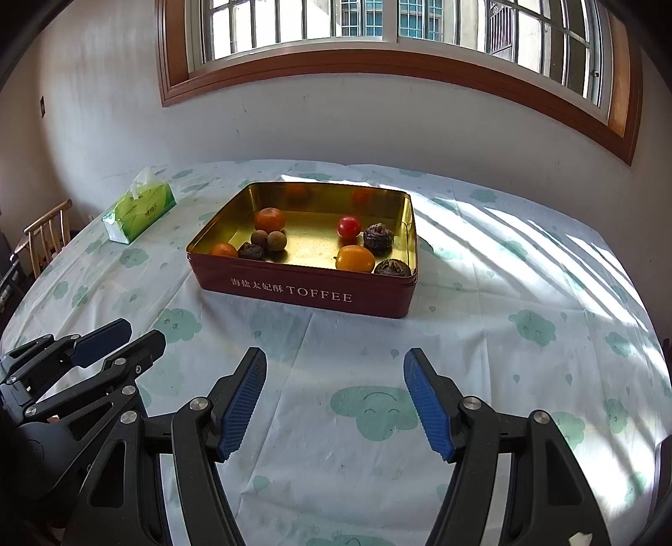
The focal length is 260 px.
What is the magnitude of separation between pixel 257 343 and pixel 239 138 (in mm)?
720

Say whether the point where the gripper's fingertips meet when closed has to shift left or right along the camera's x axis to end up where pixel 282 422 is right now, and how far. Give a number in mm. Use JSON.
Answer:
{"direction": "left", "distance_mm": 40}

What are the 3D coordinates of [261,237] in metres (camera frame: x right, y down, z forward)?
(-0.090, -0.057, 0.302)

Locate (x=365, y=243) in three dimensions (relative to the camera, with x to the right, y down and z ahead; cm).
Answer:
(3.8, -5.0, 31.4)

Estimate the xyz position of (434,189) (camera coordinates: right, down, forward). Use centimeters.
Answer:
(19.3, -18.6, 45.3)

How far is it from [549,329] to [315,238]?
0.314m

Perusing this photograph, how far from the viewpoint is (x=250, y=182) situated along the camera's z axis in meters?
0.483

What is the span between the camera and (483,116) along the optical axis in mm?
451

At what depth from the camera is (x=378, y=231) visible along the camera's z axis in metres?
0.301

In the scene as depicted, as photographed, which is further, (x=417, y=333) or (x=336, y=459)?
(x=417, y=333)

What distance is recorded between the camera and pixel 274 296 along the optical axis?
0.821 ft

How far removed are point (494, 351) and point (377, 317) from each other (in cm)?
12.1

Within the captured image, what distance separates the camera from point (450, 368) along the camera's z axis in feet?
0.653

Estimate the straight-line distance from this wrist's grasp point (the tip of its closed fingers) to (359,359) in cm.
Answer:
8.7

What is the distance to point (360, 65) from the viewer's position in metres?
0.450

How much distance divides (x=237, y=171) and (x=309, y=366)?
51.2 cm

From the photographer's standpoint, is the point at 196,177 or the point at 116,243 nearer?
the point at 116,243

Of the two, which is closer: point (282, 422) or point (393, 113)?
point (282, 422)

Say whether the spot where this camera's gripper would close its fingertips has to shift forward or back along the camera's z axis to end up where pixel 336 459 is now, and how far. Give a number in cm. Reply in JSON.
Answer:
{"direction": "forward", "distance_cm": 2.2}

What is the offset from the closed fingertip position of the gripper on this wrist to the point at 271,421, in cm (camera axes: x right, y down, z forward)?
(-4.9, 6.6, 4.2)

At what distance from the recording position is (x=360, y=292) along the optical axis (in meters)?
0.224

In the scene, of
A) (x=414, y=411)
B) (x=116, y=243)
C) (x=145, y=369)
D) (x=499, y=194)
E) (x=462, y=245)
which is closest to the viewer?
(x=145, y=369)

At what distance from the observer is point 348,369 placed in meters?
0.204

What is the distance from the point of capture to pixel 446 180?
1.558 feet

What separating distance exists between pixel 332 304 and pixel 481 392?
0.521 feet

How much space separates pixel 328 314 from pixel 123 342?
0.182 meters

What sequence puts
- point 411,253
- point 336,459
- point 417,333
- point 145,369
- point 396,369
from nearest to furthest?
point 145,369
point 336,459
point 396,369
point 417,333
point 411,253
